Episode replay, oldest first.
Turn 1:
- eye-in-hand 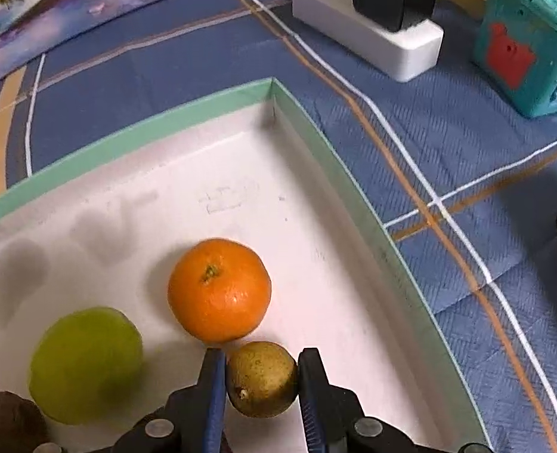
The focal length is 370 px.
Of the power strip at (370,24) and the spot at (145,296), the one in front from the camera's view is the spot at (145,296).
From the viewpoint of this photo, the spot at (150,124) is 16.8 cm away.
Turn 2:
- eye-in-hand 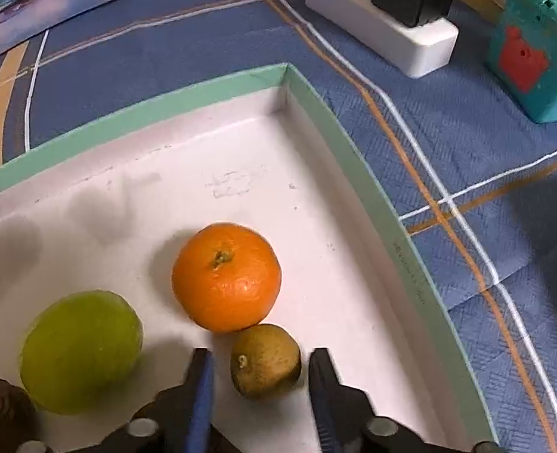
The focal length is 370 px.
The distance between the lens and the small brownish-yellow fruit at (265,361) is 10.6 cm.
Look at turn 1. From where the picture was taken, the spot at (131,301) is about 15.1 cm away.
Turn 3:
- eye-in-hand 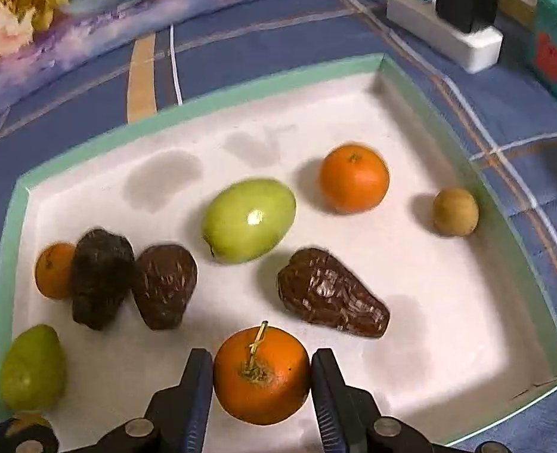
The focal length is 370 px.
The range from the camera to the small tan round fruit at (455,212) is 17.3 cm.
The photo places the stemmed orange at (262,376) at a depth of 10.9 cm.
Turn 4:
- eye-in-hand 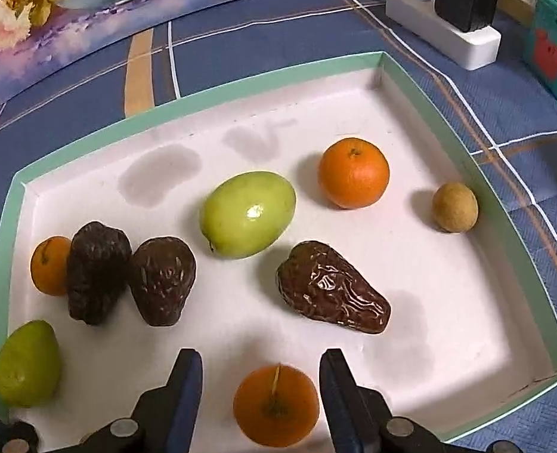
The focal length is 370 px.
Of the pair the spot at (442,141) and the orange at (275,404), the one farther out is the spot at (442,141).
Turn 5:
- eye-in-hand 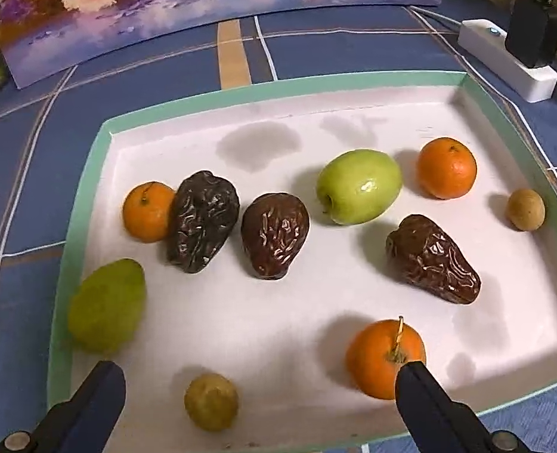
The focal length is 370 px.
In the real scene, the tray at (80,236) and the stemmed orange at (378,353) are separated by 17.9 cm, point to point.
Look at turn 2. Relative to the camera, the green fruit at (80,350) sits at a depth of 9.9 cm.
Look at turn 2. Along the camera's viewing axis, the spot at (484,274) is 14.9 cm out.
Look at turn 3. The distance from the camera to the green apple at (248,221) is 17.2 cm.
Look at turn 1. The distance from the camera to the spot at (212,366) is 9.9 cm.
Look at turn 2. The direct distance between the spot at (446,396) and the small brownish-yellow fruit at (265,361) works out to 7.0 cm.
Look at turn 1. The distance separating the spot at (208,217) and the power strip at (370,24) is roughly 16.3 cm.
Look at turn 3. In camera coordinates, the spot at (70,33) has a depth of 33.5 cm.
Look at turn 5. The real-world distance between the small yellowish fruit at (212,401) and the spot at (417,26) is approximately 42.7 cm.
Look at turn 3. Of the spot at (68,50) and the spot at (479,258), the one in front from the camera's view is the spot at (479,258).
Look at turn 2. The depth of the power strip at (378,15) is 20.4 cm.
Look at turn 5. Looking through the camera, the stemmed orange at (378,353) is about 13.9 cm away.
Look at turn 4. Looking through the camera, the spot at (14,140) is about 29.7 cm away.
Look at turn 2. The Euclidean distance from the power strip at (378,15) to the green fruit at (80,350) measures 24.2 cm.
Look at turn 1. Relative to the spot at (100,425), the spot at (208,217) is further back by 4.7 cm.
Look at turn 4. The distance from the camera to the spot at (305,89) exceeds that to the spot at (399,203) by 4.6 cm.
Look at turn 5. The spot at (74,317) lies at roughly 15.5 cm from the camera.
